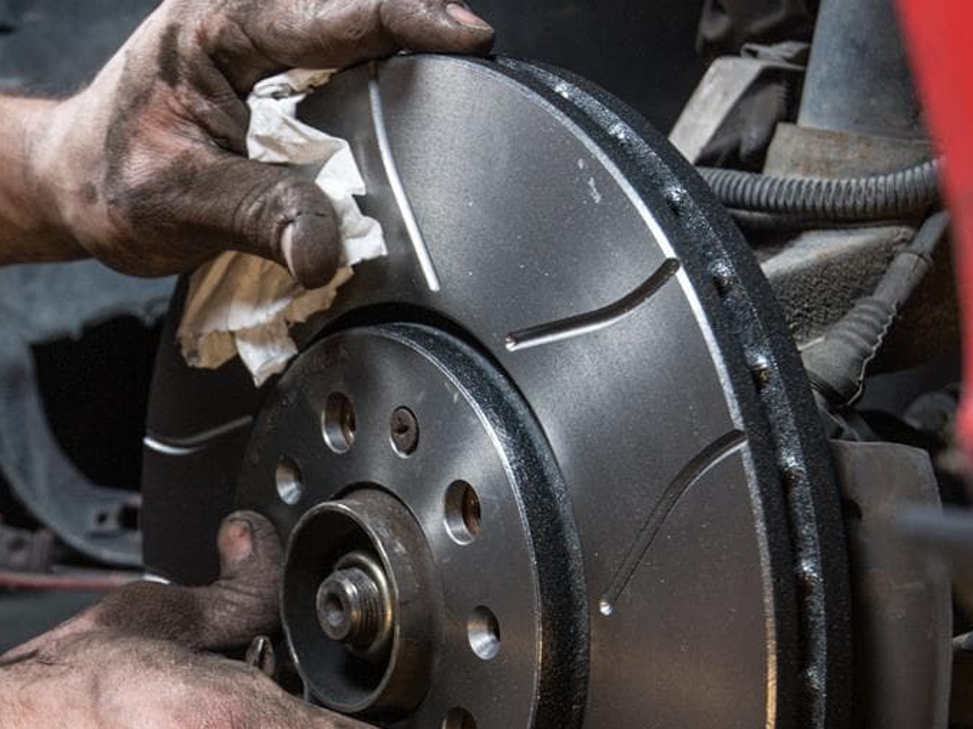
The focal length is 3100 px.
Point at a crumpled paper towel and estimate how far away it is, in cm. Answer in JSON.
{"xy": [261, 279], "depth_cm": 98.5}
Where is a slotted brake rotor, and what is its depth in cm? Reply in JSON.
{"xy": [539, 593], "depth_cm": 85.4}
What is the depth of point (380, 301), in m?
0.919
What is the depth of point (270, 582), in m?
0.939
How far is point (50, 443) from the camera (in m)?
1.347
